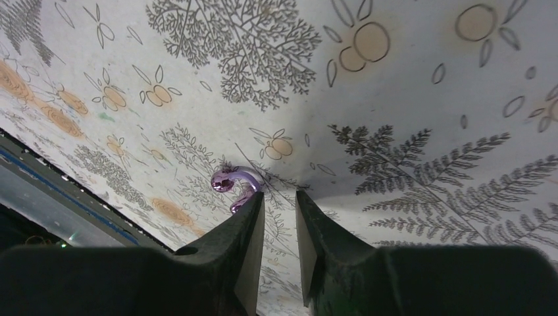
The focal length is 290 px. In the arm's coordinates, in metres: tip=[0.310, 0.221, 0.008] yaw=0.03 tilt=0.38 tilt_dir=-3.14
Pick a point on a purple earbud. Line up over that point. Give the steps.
Purple earbud: at (224, 178)
Going straight down, the gripper lands at: (283, 189)
Offset right in the image: about -0.033 m
Offset up in the image: about -0.001 m
Image right, in the arm's axes = (cos(yaw), sin(yaw)) = (cos(0.03), sin(0.03)) = (1.000, 0.030)
Image up, in the arm's axes = (-sin(yaw), cos(yaw)) = (-0.030, 1.000)
Move = offset right * image right + offset up * image up = -0.033 * (1.000, 0.030) + (-0.001) * (-0.030, 1.000) = (-0.033, -0.002) m
Target = tip + move = (0.310, 0.221) + (-0.033, -0.002) = (0.277, 0.219) m
Distance to move = sqrt((-0.033)^2 + (-0.002)^2) = 0.033 m
Lined up to begin with (within 0.02 m)? 0.033 >= 0.02, so no
